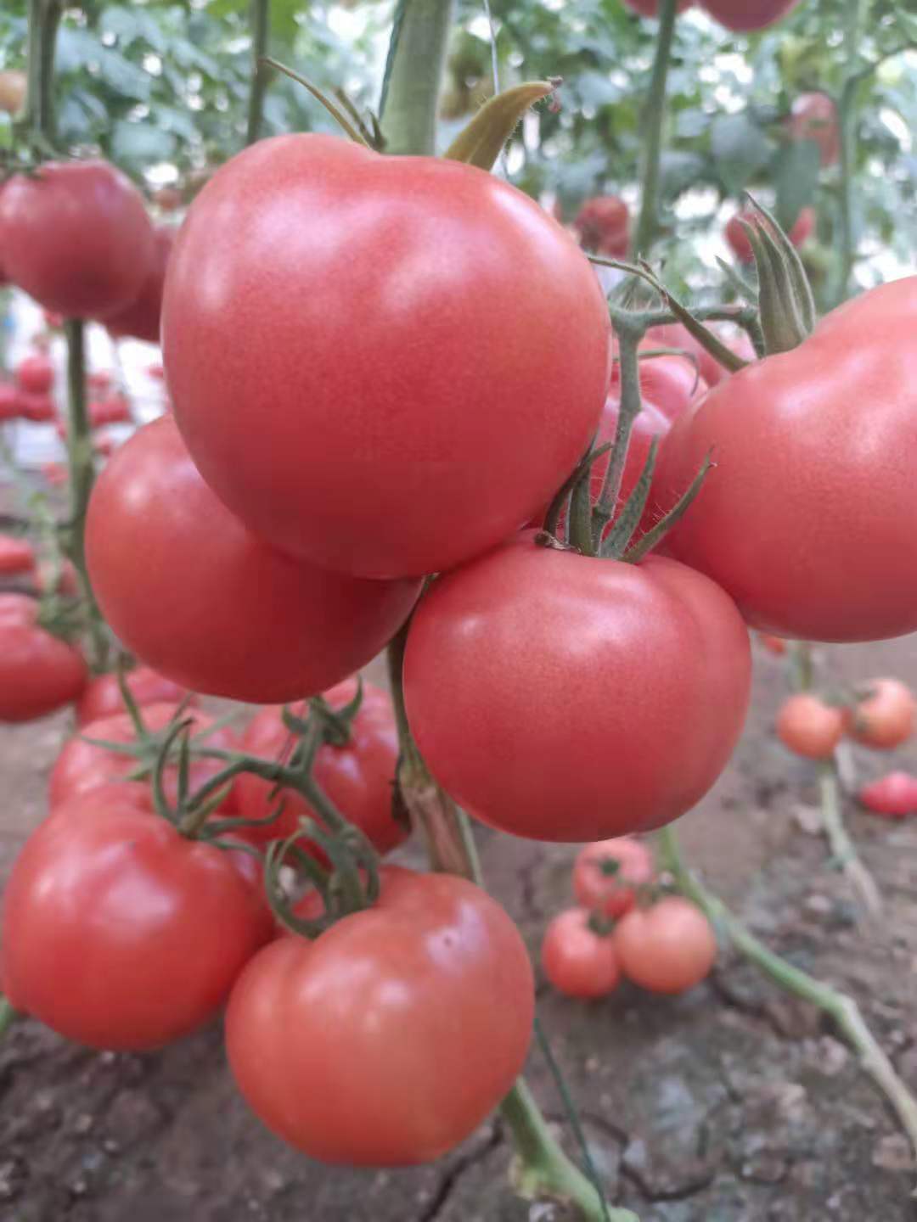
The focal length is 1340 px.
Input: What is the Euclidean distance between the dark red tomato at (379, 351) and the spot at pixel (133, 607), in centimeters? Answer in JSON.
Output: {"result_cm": 8.6}
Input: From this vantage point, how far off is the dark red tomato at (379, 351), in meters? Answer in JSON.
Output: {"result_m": 0.256}
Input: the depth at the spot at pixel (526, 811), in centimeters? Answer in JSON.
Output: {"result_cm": 27.3}
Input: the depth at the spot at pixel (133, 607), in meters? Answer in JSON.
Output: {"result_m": 0.298}
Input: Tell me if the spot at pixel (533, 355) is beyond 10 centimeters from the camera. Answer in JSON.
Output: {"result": true}
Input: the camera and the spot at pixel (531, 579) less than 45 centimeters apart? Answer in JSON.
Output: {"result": true}
